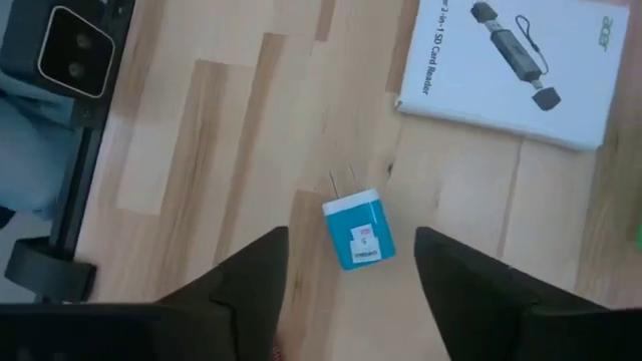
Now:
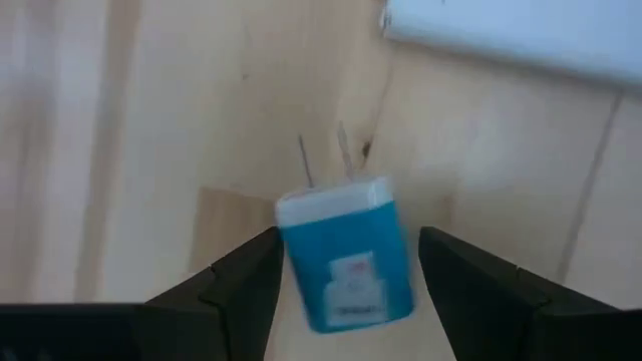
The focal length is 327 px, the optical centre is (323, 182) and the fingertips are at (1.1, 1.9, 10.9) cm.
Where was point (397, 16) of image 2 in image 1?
[404, 101]
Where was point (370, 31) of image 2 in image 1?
[390, 108]
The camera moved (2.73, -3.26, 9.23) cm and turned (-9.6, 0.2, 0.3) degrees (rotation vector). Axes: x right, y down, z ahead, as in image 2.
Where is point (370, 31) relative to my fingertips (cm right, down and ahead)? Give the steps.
Same point in image 1: (390, 108)
Lens distortion: small
Without the rotation = (390, 108) rotated by (9.6, -0.2, -0.3) degrees = (392, 47)
Parallax in x = 392 - 370 = 22 px
Pixels from centre = 392 - 323 = 69 px
Depth = (focal length × move right - pixels from centre × move ahead) / parallax = (327 × 2.73 - 69 × 9.23) / 22 = (892.71 - 636.87) / 22 = 255.84 / 22 = 11.6 cm
Right of the camera = (x - centre x) × depth / focal length = (370 - 323) × 11.6 / 327 = 1.7 cm
Down from the camera = (y - centre y) × depth / focal length = (31 - 182) × 11.6 / 327 = -5.4 cm
From the fingertips = (right, down, depth) - fingertips = (1.7, -5.4, 11.6) - (1.1, 1.9, 10.9) = (0.6, -7.3, 0.7) cm
If I closed now, would that point be between the fingertips? no
